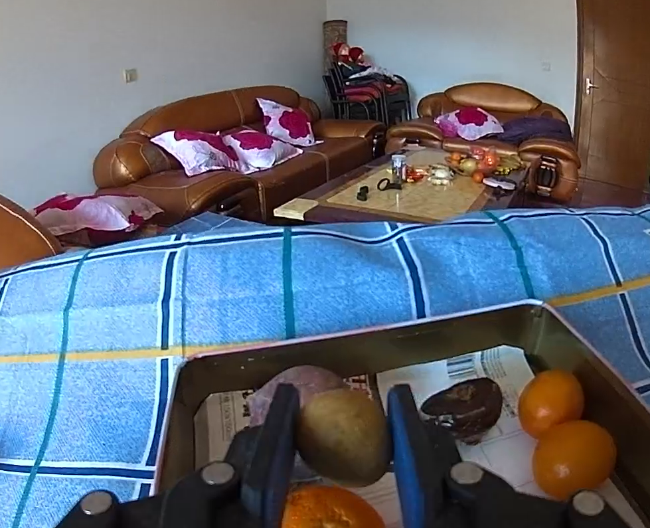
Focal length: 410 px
**i need the depth for the dark fruit at <464, 408>**
~16.7 centimeters

**Tell which is farther away: the pink-rimmed tin at <647, 438> or the spot at <205, 145>.**
The spot at <205, 145>

**Depth estimate for the kiwi at <344, 445>, please.**
~9.6 centimeters

**which is nearer, the spot at <610, 10> or the blue checked cloth at <89, 319>**
The blue checked cloth at <89, 319>

**For the log: distance between the pink-rimmed tin at <647, 438> and the blue checked cloth at <89, 319>?**
~32.1 centimeters

**whether the spot at <508, 49> is farther from the viewer than the spot at <49, 428>**
Yes

**What depth does the camera see the spot at <571, 123> at?**
~329.1 centimeters

